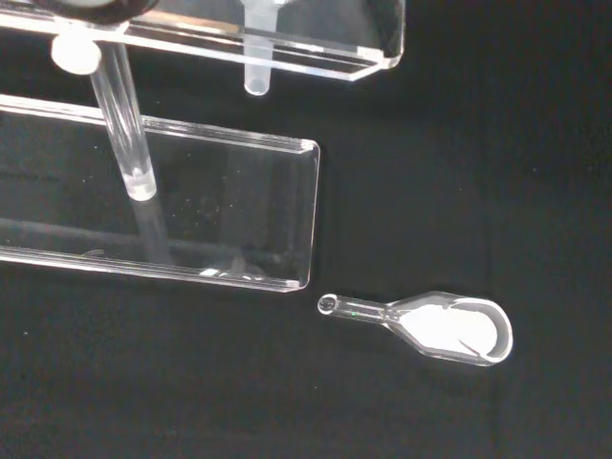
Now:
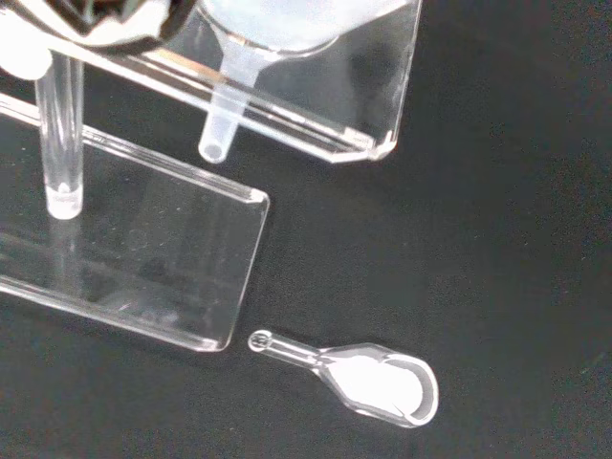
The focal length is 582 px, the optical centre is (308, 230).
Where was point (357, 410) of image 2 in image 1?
[432, 356]
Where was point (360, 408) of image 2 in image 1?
[436, 354]
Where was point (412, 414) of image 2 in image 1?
[488, 353]
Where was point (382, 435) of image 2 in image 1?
[461, 377]
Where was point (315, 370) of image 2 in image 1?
[385, 324]
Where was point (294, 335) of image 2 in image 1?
[360, 294]
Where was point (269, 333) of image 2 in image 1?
[335, 296]
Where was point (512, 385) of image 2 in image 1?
[590, 312]
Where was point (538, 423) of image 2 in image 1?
out of view
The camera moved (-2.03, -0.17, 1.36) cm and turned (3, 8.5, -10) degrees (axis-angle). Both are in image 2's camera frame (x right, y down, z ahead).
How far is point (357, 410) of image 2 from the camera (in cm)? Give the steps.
In image 1: (432, 356)
Lens distortion: small
With the camera's turn undone = (432, 356) rotated by (-3, -8.5, 10) degrees = (319, 398)
Shift in x = 319 - 357 = -38 px
Pixels from centre = 319 - 308 = 11 px
Depth = (focal length * move right - pixels from centre * move ahead) / shift = (582 * (-2.03) - 11 * 1.36) / (-38) = (-1181.46 - 14.96) / (-38) = -1196.42 / (-38) = 31.5 cm
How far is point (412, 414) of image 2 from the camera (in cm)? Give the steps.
In image 1: (488, 353)
Lens distortion: small
With the camera's turn undone = (488, 353) rotated by (-3, -8.5, 10) degrees = (373, 402)
Shift in x = 373 - 412 = -39 px
Pixels from centre = 373 - 308 = 65 px
Depth = (focal length * move right - pixels from centre * move ahead) / shift = (582 * (-2.03) - 65 * 1.36) / (-39) = (-1181.46 - 88.4) / (-39) = -1269.86 / (-39) = 32.6 cm
